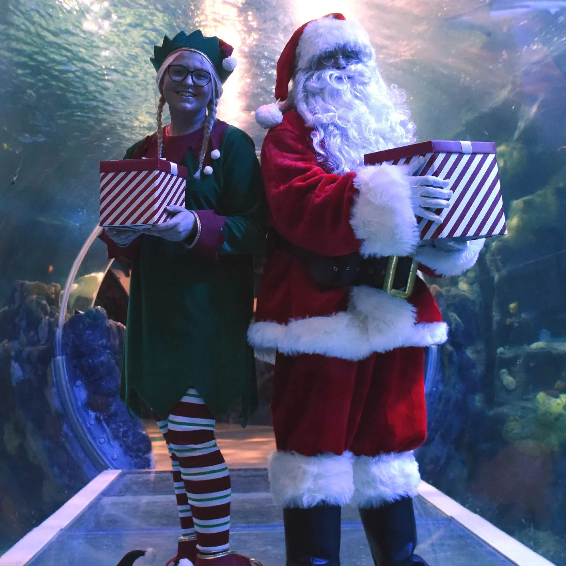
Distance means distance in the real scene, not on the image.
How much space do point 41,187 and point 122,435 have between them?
5.79 feet

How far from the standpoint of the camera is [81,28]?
2462 millimetres

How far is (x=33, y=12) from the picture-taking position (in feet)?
7.47

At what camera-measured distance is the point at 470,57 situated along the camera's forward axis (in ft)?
9.14

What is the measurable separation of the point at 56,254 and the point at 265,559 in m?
2.15

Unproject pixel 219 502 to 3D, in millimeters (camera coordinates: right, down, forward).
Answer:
(-184, 629, 1817)

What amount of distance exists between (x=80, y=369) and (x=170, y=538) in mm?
1609

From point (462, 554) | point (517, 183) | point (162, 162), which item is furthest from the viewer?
point (517, 183)

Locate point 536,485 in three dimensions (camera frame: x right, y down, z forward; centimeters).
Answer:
(104, 83, 264)

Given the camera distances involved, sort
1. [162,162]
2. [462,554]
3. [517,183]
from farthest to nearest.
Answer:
[517,183] → [462,554] → [162,162]

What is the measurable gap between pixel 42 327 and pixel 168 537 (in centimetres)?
151

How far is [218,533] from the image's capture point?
5.94 feet

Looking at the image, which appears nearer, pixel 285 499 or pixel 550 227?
pixel 285 499

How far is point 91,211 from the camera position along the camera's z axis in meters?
3.60

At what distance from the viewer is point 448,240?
1582mm

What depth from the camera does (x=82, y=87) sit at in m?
2.78

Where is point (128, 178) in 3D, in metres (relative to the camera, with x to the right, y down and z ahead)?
(-0.40, -0.27, 1.57)

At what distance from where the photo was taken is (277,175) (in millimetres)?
1720

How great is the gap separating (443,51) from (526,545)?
2.11 meters

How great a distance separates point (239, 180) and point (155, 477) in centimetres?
238

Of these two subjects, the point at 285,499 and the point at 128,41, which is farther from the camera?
the point at 128,41

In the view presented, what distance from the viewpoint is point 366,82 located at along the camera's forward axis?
1.87 m
